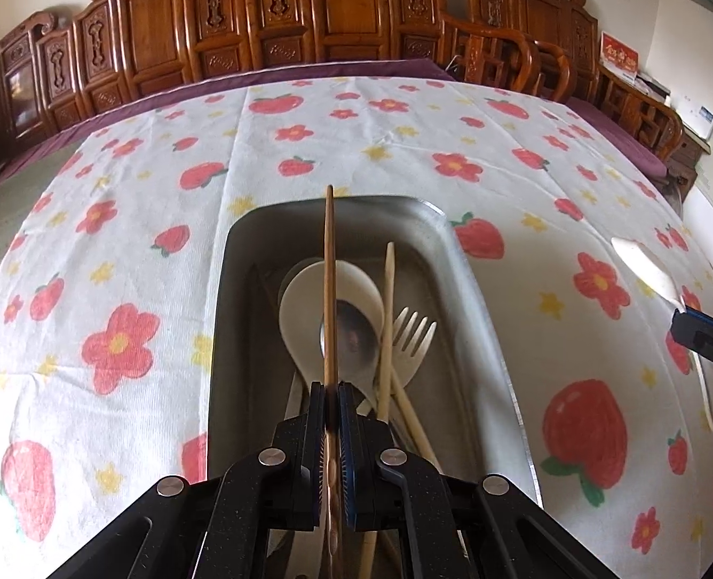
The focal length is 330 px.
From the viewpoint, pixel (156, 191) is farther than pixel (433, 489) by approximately 8.6 inches.
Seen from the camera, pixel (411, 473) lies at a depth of 2.8 inches.
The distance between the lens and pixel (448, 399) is 6.7 inches.
